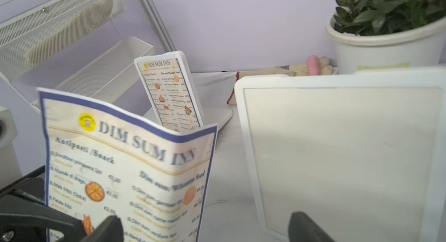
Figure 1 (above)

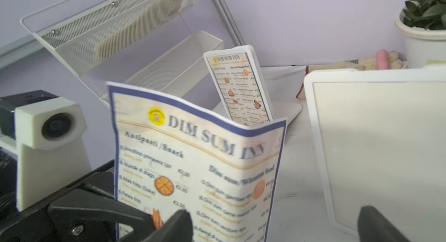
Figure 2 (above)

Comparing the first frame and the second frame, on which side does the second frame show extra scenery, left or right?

left

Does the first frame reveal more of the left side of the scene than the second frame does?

no

